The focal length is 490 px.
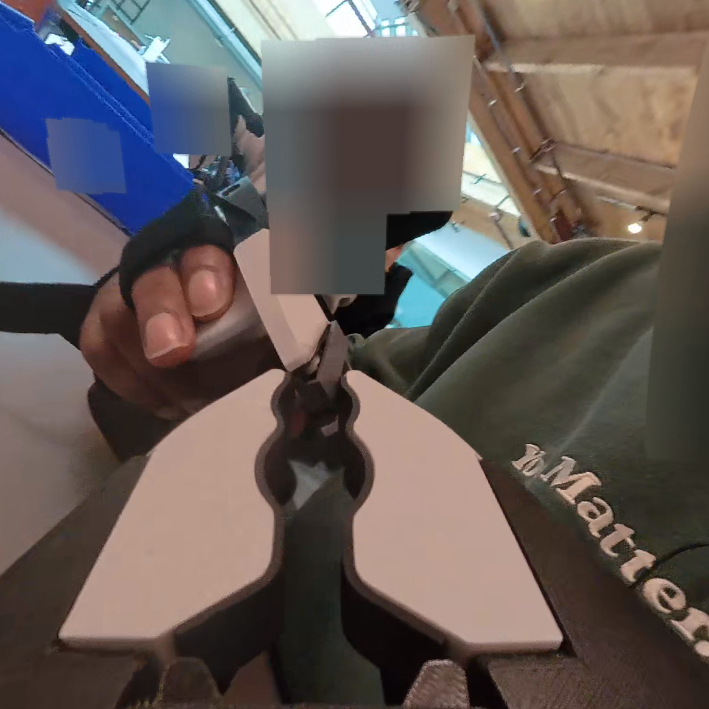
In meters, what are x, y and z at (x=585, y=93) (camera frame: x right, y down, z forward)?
(1.853, -2.067, 4.448)

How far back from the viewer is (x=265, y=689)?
0.220m

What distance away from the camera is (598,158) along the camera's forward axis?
492.7 cm

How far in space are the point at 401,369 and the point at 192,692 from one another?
0.372 metres

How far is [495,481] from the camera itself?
0.090 meters

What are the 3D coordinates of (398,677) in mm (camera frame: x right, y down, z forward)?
(7, 49, 68)

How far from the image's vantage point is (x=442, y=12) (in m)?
4.734

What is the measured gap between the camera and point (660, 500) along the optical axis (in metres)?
0.198

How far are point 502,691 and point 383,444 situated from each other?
0.161 feet

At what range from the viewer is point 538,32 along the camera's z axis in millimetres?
4489

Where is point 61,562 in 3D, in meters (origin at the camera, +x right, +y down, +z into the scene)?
(-0.043, 0.031, 0.066)

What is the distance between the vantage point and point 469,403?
0.977ft

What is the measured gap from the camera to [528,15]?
14.574 ft

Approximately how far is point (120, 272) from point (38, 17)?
3.104 ft

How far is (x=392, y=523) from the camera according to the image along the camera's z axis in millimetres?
78

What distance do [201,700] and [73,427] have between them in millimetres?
252
